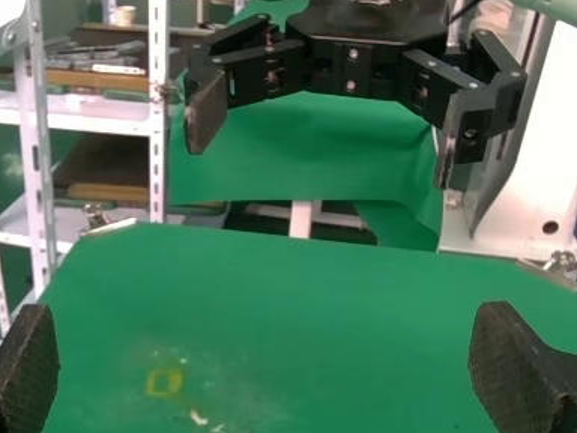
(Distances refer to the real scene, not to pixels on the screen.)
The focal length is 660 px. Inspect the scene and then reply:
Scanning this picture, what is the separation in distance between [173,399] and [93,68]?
136.6cm

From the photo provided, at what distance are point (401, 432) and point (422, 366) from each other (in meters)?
0.106

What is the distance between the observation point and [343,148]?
5.184 feet

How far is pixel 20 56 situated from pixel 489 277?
0.612 metres

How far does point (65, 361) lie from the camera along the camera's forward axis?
0.600m

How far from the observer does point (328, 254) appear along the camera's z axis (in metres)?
0.865

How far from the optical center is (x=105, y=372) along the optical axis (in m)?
0.596

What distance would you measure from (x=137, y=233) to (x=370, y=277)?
30.5 cm

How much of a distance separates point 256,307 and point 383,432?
8.40 inches

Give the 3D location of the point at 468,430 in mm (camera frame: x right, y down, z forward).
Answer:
(161, 195, 595)

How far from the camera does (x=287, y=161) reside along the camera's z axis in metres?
1.594

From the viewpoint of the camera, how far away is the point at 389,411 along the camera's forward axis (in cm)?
60.1

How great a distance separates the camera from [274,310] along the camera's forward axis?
0.724 m

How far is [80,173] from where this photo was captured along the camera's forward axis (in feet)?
7.116

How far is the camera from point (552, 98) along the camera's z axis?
2306mm

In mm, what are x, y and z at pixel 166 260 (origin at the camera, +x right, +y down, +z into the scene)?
(-151, 55, 793)

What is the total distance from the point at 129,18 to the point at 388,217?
1.284 m

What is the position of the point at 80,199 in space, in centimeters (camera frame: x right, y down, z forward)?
(-67.4, -5.6, 207.0)
